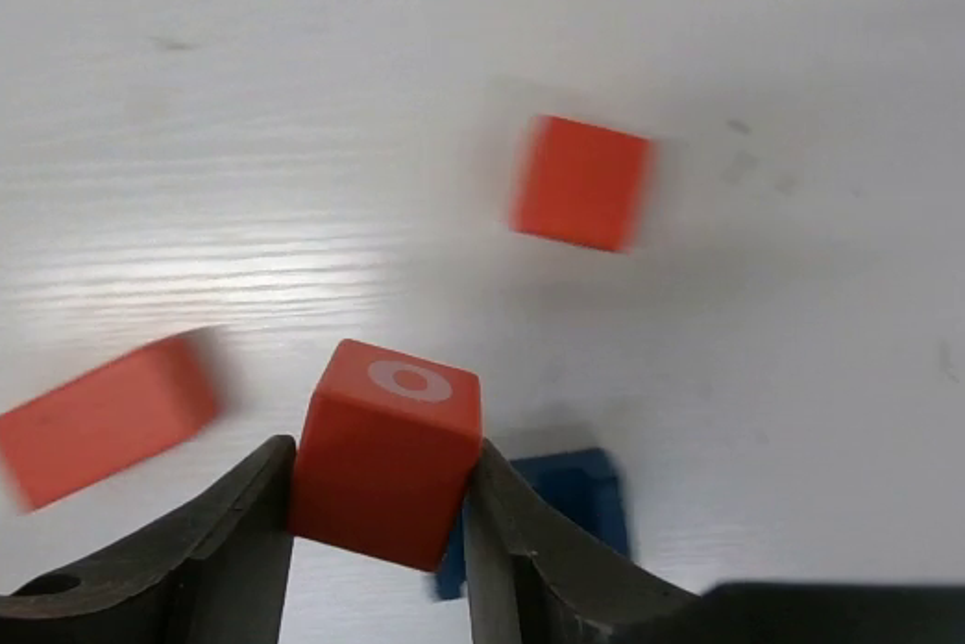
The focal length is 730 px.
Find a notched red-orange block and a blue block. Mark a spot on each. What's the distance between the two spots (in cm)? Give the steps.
Notched red-orange block: pixel (141, 404), depth ≈ 20.4 cm
Blue block: pixel (577, 483), depth ≈ 20.8 cm
Gap in the image plane ≈ 12.6 cm
Depth gap = 20.8 − 20.4 = 0.4 cm
Total distance = √(gap in the image plane² + depth gap²) = √(12.6² + 0.4²) = 12.6 cm
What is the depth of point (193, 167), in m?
0.22
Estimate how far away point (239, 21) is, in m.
0.21
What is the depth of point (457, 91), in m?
0.21
